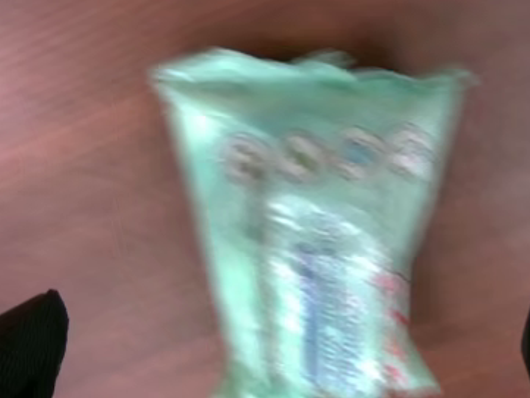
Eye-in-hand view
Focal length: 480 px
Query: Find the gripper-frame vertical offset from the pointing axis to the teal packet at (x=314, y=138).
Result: up by 2.0 cm
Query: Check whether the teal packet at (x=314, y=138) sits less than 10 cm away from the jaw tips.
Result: yes
